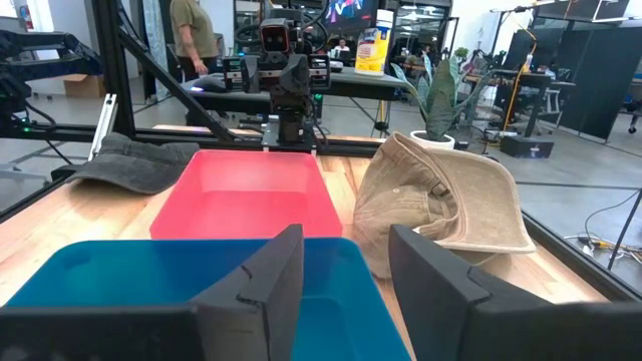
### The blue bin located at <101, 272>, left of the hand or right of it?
left

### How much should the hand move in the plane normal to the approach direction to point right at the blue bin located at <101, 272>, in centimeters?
20.6 cm to the left, 12.2 cm down

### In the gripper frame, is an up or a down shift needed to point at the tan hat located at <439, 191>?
down

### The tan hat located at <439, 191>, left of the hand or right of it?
right

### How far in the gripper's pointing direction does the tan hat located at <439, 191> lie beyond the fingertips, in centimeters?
31.2 cm

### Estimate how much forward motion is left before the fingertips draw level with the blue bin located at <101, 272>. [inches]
5.8 in

